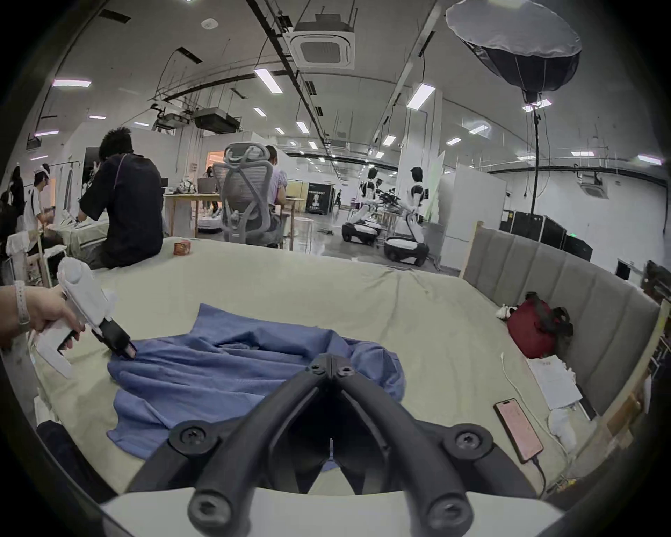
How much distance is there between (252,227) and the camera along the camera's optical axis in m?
1.317

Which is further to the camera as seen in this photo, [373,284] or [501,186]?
[501,186]

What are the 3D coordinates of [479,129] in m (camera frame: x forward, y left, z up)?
(3.963, -4.387, 4.251)

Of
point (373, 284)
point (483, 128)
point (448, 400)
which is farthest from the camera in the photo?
point (483, 128)

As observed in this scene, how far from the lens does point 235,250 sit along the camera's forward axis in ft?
3.139

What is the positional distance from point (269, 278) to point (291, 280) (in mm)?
83

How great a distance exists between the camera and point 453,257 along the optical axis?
268.3cm

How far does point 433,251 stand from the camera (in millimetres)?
2969

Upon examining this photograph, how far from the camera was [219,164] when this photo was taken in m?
1.088

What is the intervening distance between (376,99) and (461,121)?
261.1 cm

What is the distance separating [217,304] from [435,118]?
6.230m

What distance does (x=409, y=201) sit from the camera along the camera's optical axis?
2.568m

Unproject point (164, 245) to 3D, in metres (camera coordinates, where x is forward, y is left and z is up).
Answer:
(0.864, 0.989, 0.134)

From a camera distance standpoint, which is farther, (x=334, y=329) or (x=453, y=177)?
(x=453, y=177)

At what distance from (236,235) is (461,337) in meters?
1.415

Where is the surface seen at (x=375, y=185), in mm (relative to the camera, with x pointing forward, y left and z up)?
(3172, -682, 1426)

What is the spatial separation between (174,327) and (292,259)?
63.2cm

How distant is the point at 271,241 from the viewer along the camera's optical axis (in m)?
1.448

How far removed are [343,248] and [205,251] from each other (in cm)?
236.8

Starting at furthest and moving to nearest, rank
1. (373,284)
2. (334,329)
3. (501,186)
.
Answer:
(501,186) > (373,284) > (334,329)

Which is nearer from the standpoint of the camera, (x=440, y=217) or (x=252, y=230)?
(x=252, y=230)

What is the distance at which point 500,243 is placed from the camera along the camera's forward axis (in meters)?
0.763

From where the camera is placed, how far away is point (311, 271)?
82.8cm
